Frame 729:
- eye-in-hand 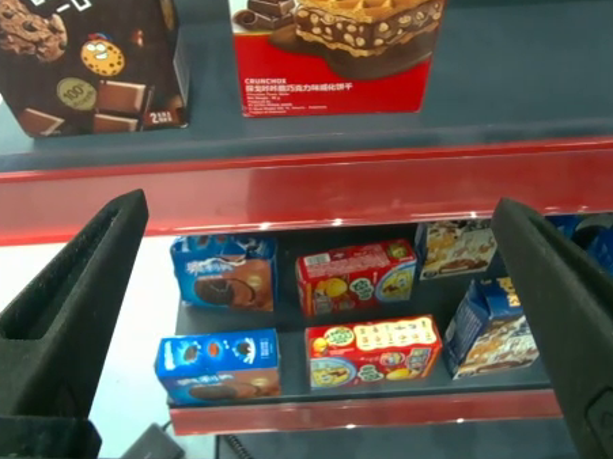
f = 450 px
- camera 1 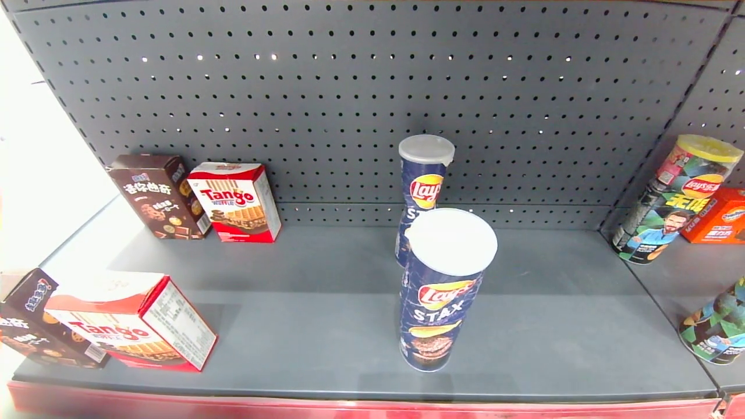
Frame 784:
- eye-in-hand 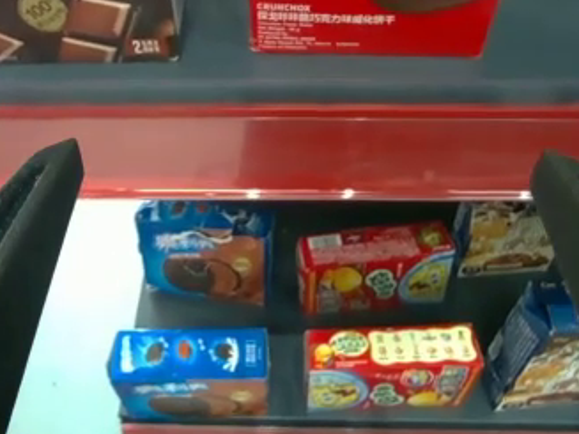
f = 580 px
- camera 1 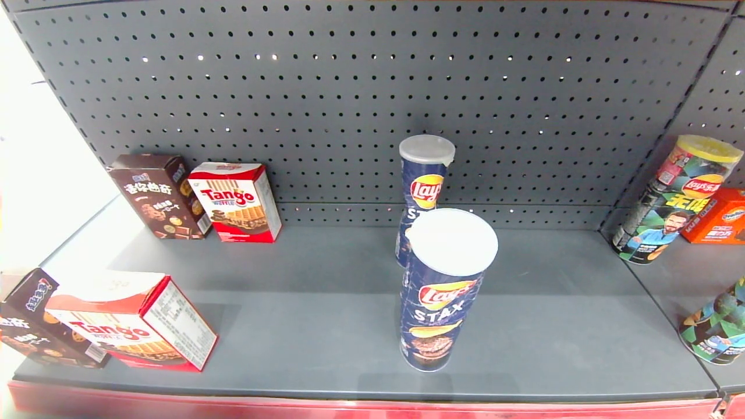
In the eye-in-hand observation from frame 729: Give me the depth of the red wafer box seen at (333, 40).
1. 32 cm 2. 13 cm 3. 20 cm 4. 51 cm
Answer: 3
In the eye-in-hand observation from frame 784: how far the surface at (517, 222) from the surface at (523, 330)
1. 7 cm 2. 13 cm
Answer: 2
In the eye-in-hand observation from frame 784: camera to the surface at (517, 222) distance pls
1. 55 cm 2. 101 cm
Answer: 1
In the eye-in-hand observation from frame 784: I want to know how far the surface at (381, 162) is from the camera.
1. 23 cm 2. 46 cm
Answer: 1
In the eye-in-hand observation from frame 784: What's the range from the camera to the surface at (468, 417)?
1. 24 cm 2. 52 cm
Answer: 2
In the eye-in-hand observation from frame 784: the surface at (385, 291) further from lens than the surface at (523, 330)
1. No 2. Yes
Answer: 2
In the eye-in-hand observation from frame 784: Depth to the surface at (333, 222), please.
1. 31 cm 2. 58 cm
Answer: 2
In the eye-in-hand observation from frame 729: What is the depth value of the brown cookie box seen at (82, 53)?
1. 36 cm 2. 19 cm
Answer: 2
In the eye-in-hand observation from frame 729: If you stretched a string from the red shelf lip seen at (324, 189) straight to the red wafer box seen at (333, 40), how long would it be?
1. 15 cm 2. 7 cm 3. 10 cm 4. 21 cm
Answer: 2
